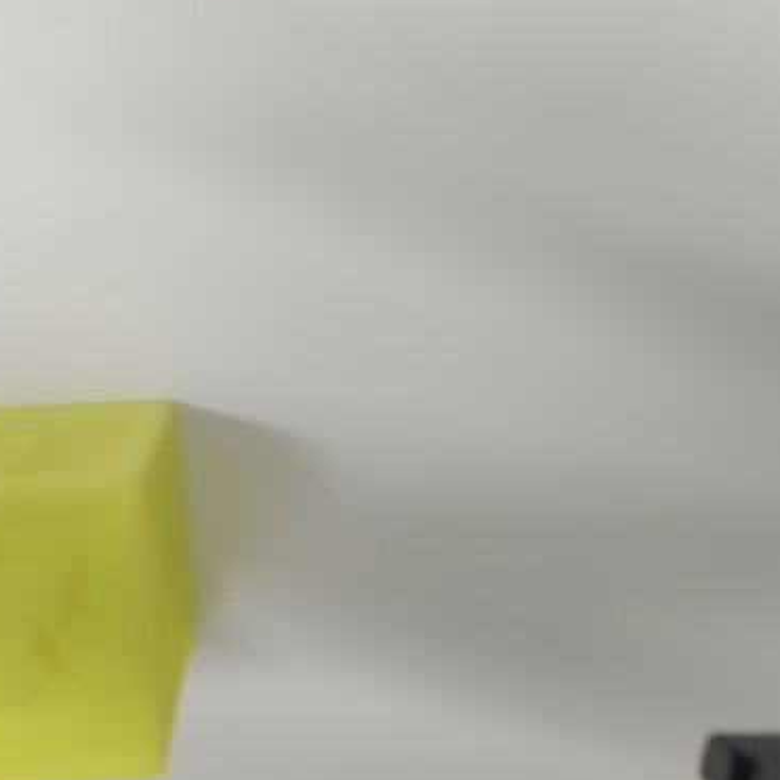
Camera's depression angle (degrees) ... 76
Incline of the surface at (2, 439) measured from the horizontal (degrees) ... 89
